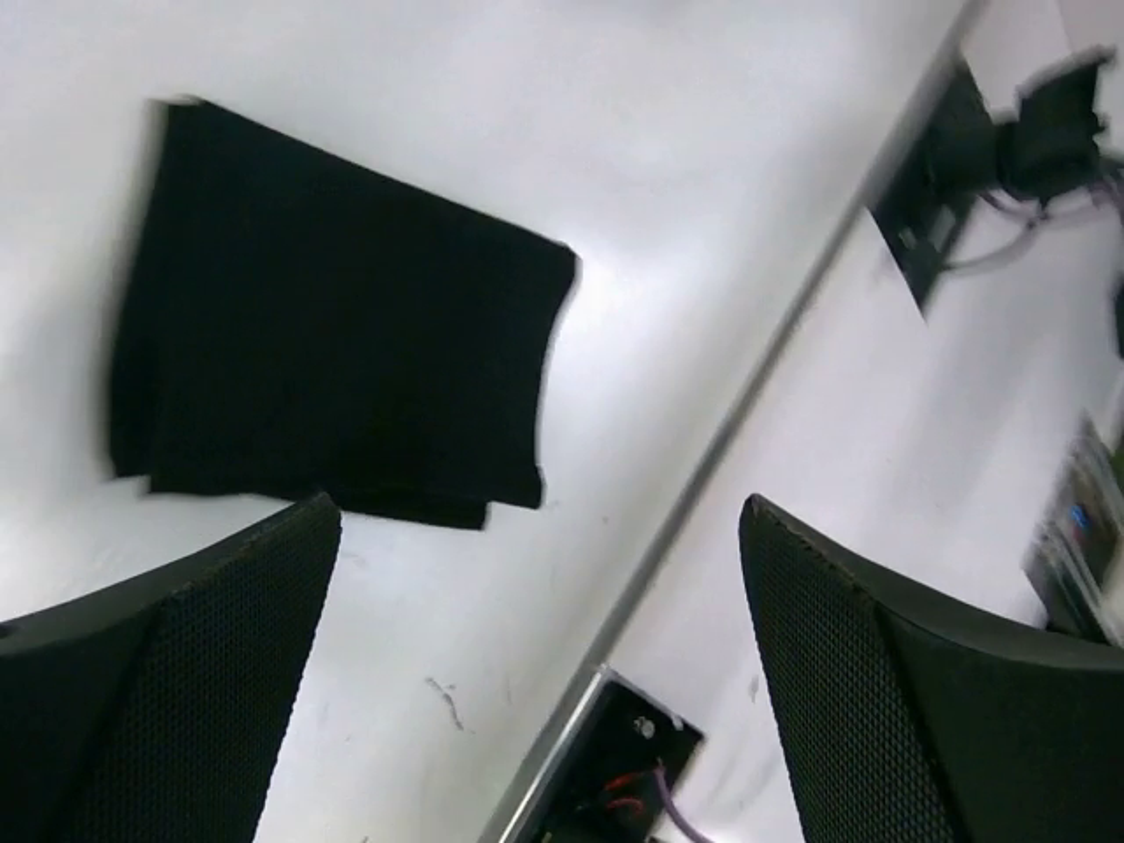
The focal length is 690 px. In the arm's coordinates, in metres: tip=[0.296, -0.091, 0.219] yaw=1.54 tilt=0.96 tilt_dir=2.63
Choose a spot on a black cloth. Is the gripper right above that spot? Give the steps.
Black cloth: pixel (334, 329)
Where the gripper would land: (309, 436)
Offset right in the picture ≈ 0.011 m
Offset up in the picture ≈ 0.049 m
Picture right, in the arm's axes = (cos(yaw), sin(yaw)) = (cos(1.54), sin(1.54)) = (0.031, 1.000)
Picture up, in the arm's axes = (-sin(yaw), cos(yaw)) = (-1.000, 0.031)
Move = offset right * picture right + offset up * picture up = 0.011 * (0.031, 1.000) + 0.049 * (-1.000, 0.031) = (-0.049, 0.013) m
New position = tip + move = (0.296, -0.091) + (-0.049, 0.013) = (0.247, -0.078) m
Distance to move = sqrt((-0.049)^2 + 0.013^2) = 0.051 m
Lined up (within 0.02 m)? 0.051 >= 0.02, so no
